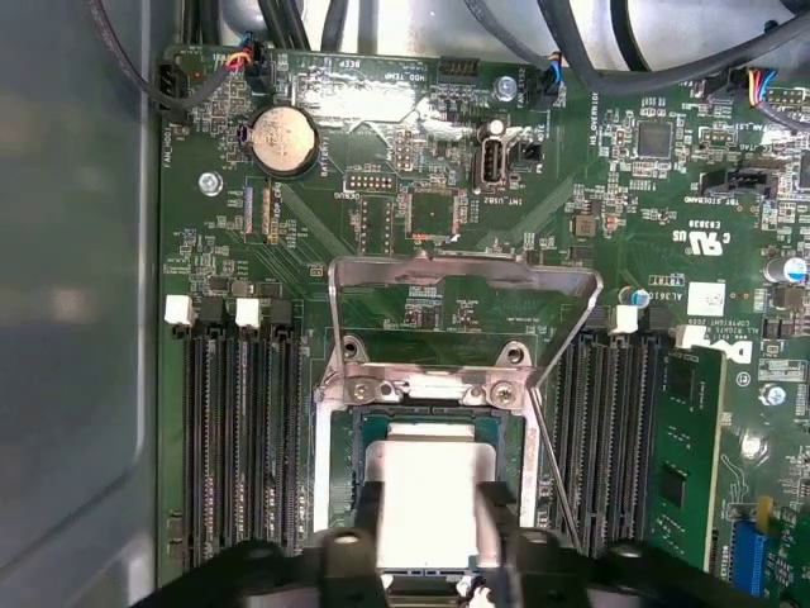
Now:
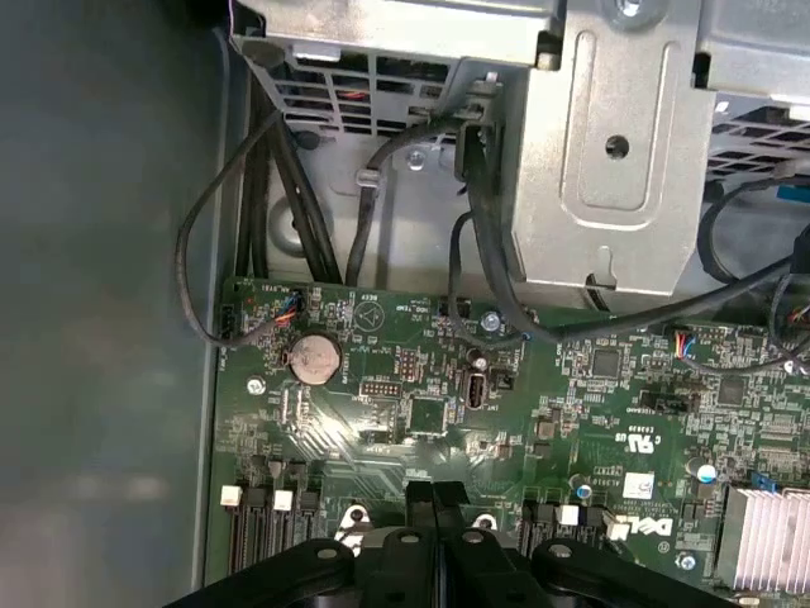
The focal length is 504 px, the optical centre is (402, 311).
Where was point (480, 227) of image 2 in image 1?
out of view
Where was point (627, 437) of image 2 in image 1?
[687, 235]
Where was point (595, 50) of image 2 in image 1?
out of view
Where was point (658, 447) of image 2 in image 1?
[728, 248]
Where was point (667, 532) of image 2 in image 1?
[746, 359]
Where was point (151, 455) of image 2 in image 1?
[44, 190]
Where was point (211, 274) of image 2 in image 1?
[144, 28]
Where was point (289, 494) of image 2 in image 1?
[255, 303]
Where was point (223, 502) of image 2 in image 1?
[169, 318]
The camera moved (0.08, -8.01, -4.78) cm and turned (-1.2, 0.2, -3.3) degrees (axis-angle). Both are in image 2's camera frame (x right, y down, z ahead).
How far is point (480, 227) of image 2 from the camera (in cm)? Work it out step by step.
In image 1: out of view, so can't triangulate
Estimated depth ≈ 13.7 cm
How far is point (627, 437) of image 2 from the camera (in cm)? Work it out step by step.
In image 1: (687, 235)
Lens distortion: small
With the camera's turn undone = (687, 235) rotated by (1.2, -0.2, 3.3) degrees = (690, 241)
Shift in y = 241 - 437 = -196 px
Pixels from centre = 241 - 311 = -70 px
Depth = (focal length · move down - pixels from centre · move ahead) / shift = (504 · (-8.01) - (-70) · (-4.78)) / (-196) = (-4037.04 - 334.6) / (-196) = -4371.64 / (-196) = 22.3 cm
